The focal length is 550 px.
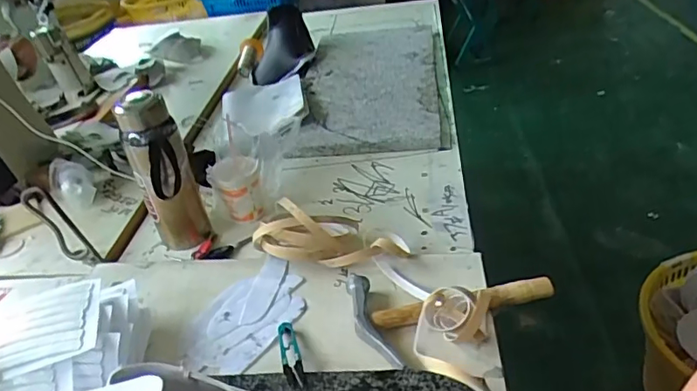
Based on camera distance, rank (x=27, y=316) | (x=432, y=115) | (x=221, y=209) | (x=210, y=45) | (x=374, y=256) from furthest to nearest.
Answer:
(x=210, y=45) → (x=432, y=115) → (x=221, y=209) → (x=374, y=256) → (x=27, y=316)

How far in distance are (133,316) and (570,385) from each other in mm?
1332

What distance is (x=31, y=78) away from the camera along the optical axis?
52.50 inches

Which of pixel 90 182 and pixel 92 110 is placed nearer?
pixel 90 182

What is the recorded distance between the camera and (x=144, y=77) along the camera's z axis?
128.0cm

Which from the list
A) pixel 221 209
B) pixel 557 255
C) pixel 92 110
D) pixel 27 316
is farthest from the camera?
pixel 557 255

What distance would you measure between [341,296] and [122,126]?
1.194 feet

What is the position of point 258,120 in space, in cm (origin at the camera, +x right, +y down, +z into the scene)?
(-19.1, -15.8, 115.3)

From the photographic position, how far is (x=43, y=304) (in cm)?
60.0

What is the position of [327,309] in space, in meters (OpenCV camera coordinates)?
(-0.027, 0.141, 0.677)

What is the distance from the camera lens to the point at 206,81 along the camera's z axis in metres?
1.283

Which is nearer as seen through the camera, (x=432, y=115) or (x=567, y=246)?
(x=432, y=115)

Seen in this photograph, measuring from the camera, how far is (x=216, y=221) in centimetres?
86.1

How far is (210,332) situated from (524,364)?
114.2cm

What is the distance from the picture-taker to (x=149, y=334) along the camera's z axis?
24.88 inches

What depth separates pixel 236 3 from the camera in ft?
8.182

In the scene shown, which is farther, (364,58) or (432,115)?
(364,58)

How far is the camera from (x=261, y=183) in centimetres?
84.8

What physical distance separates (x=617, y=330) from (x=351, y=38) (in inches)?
43.10

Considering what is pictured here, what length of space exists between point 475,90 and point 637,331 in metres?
1.316

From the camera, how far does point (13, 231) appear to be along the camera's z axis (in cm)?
87.7

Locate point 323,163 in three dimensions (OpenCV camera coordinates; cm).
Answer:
(-4.4, -5.7, 97.6)

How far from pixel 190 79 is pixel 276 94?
0.253m
